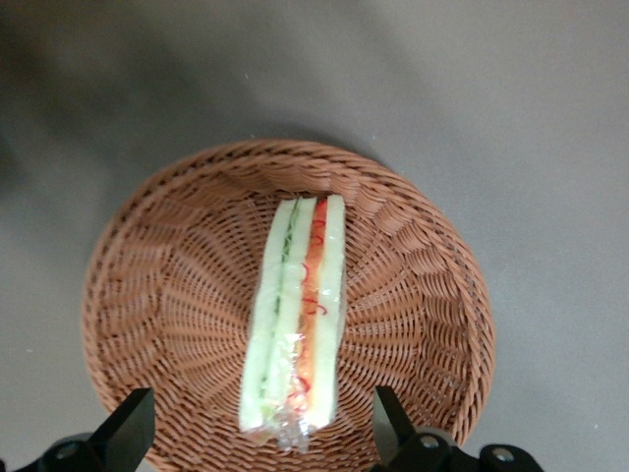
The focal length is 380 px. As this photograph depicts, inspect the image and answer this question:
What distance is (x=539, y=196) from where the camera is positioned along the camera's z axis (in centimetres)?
27.8

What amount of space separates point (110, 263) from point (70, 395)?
178 mm

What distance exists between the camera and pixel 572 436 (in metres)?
0.317

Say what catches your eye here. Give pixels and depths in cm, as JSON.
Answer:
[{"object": "sandwich", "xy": [297, 316], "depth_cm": 20.7}, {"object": "basket", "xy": [166, 295], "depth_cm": 30.3}]

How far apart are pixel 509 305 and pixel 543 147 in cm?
12.1

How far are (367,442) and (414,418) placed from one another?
0.047 metres

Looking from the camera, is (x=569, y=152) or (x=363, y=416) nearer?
(x=569, y=152)

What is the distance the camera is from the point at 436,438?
4.11 inches

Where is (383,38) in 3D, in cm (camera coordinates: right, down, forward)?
(4.6, -14.1, 26.4)

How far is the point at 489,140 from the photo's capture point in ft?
0.895

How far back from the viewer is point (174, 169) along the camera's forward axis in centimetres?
24.0

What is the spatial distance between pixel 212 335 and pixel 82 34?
248mm

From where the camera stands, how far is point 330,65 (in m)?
0.271

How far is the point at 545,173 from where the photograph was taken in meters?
0.274

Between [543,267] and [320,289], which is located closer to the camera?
[320,289]

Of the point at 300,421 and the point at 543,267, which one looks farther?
the point at 543,267

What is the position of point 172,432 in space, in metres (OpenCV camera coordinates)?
(-0.117, 0.154, 0.306)

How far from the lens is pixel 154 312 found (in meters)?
0.307
